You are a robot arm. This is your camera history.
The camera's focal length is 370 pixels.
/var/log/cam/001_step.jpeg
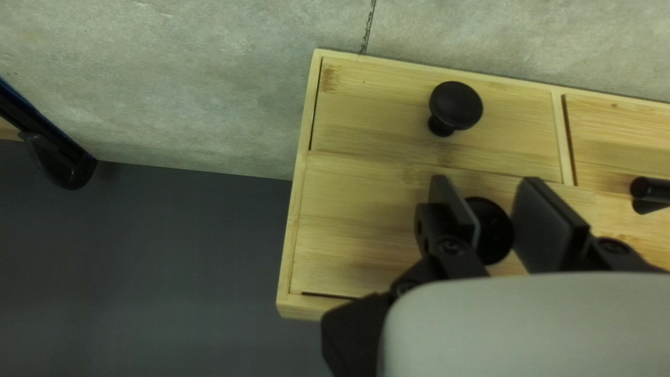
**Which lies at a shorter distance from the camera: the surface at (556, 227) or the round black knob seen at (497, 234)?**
the surface at (556, 227)

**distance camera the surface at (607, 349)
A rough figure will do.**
0.07 m

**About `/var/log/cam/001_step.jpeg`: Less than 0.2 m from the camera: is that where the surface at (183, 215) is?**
no

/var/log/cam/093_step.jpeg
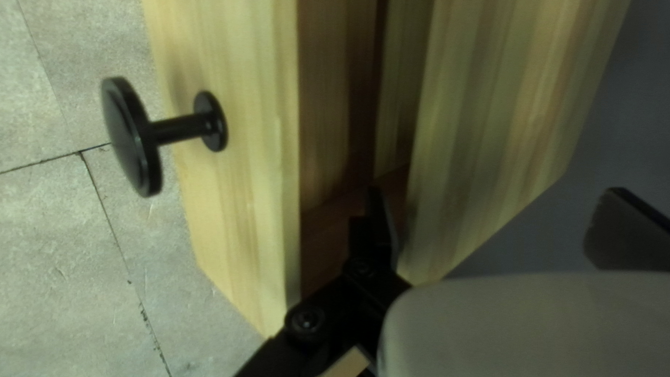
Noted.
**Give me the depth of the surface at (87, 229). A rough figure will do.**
0.21 m

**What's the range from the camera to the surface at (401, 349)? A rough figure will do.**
0.07 m

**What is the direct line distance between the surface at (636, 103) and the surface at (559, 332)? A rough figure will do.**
0.35 m

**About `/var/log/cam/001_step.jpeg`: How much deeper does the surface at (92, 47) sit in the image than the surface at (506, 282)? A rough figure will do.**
0.19 m

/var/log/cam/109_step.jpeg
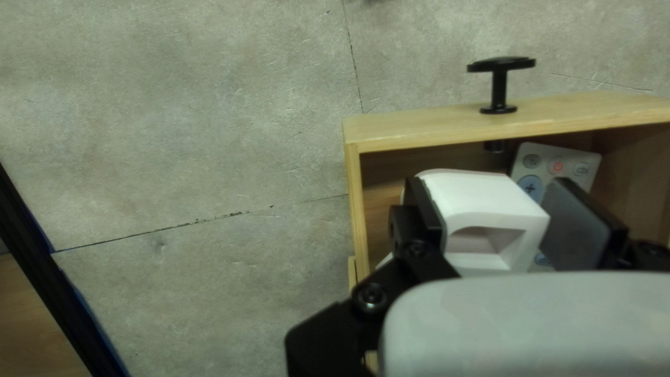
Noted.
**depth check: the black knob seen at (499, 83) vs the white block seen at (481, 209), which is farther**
the black knob

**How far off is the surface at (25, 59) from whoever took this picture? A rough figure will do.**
0.28 m

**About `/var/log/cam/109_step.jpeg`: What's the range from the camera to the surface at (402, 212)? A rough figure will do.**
0.14 m

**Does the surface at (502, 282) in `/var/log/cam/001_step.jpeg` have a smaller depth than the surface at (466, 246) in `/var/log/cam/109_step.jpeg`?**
yes

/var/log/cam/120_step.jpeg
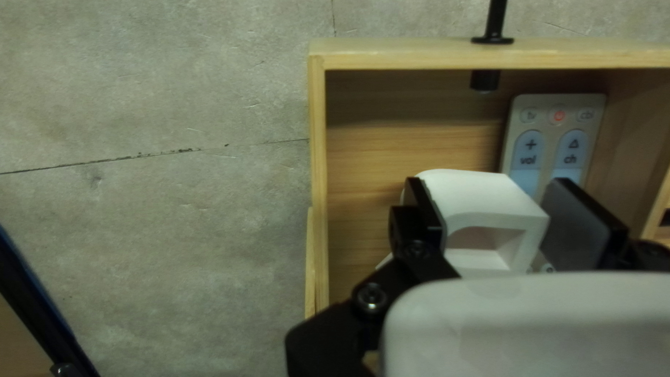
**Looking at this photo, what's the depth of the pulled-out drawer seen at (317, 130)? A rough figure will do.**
0.14 m

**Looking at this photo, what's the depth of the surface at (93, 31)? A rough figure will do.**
0.25 m

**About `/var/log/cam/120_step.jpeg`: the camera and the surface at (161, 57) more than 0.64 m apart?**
no

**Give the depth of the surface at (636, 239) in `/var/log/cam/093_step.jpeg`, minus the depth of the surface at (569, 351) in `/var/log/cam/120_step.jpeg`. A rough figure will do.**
0.06 m

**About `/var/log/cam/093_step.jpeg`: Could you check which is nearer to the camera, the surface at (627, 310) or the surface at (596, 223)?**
the surface at (627, 310)

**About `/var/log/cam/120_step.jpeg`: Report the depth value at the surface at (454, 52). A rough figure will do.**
0.13 m

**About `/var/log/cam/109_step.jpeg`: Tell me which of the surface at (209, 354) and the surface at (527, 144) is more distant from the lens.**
the surface at (209, 354)

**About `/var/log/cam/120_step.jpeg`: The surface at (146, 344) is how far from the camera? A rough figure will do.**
0.41 m

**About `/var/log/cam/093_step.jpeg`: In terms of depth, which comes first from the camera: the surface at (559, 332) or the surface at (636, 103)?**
the surface at (559, 332)

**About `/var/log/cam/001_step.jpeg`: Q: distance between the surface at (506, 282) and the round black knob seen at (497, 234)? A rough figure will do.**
0.09 m

